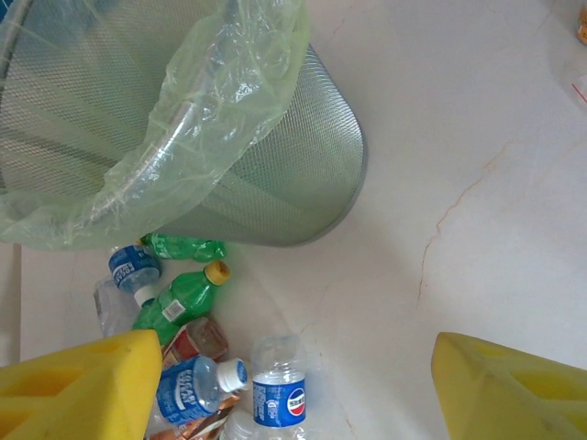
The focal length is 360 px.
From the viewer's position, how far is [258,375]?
1.261 feet

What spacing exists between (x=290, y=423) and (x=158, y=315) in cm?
21.9

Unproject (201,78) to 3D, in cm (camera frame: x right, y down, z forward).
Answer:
(-4.4, -6.8, 17.3)

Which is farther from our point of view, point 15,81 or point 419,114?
point 419,114

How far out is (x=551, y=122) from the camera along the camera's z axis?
0.337 meters

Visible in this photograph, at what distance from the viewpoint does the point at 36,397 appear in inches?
2.43

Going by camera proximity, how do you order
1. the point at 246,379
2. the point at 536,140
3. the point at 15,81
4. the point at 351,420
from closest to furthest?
the point at 15,81 → the point at 536,140 → the point at 351,420 → the point at 246,379

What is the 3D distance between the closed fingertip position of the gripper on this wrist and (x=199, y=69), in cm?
14.0

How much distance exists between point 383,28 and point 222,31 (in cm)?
34.8

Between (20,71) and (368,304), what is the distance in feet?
1.307

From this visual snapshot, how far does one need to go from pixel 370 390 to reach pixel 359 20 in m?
0.448

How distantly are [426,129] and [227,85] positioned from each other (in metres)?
0.285

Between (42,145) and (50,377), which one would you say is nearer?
(50,377)

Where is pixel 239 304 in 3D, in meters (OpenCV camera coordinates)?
(-0.069, 0.112, 0.477)

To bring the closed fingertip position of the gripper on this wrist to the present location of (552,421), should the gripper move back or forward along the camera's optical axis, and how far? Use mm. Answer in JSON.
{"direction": "back", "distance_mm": 39}

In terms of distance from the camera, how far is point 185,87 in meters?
0.175

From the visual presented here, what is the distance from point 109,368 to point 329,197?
0.313 m

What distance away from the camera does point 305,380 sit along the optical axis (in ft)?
1.350

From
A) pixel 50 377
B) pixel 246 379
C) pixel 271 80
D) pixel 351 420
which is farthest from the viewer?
pixel 246 379

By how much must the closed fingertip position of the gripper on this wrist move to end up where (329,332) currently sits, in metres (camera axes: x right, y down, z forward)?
(0.042, 0.094, 0.315)

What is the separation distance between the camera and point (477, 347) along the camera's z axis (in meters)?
0.081

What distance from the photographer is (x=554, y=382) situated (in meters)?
0.071

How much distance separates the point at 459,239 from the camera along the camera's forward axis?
1.177ft

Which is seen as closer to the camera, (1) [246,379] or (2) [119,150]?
(2) [119,150]

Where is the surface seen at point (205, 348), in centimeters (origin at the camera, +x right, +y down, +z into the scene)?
(-10.4, 15.6, 43.5)

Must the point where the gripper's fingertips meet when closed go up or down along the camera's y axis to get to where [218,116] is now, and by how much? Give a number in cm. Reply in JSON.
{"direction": "up", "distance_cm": 8.7}

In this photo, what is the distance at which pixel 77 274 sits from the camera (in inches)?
26.67
